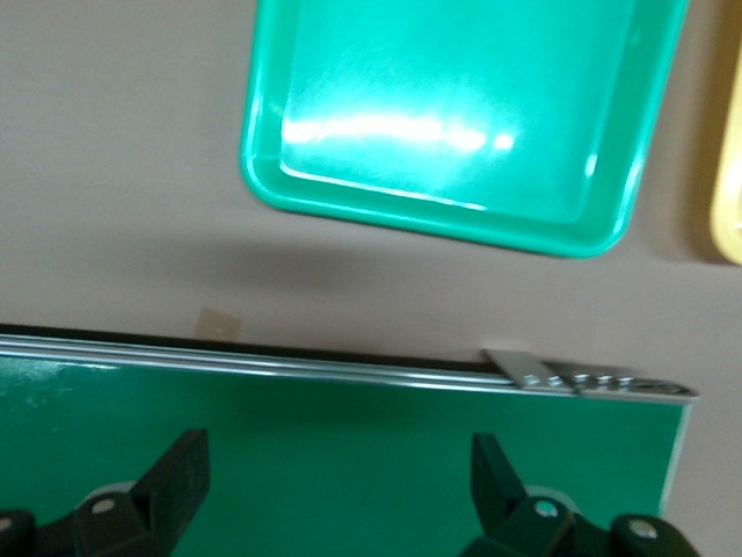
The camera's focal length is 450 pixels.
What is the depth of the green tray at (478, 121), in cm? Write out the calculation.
True size ≈ 25.2 cm
Opposite edges: (250, 84), (652, 131)
Size in pixels = √((652 − 250)² + (131 − 84)²) = 405 px
Distance from the camera = focal length × true size ÷ size in pixels = 450 × 25.2 ÷ 405 = 28.0 cm
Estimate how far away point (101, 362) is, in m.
0.24
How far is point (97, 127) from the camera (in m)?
0.29
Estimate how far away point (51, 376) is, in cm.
24.1
